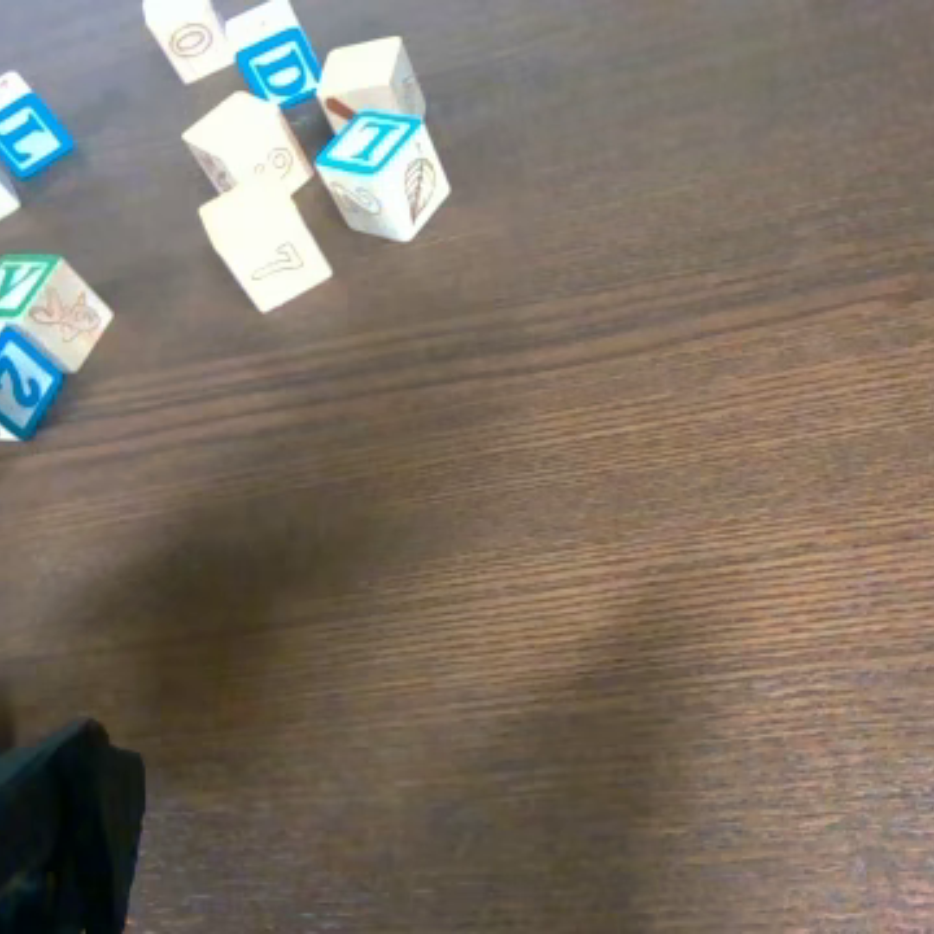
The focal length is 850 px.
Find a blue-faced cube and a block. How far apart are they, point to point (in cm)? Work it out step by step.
Blue-faced cube: at (278, 63), depth: about 36.0 cm
Block: at (6, 112), depth: about 37.8 cm
Difference in the image plane: about 13.0 cm
Depth difference = 37.8 - 36.0 = 1.8 cm
Distance = sqrt(difference in the image plane^2 + depth difference^2) = sqrt(13.0^2 + 1.8^2) = 13.1 cm
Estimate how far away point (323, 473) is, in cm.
25.5
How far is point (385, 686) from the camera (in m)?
0.213
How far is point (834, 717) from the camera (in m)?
0.183
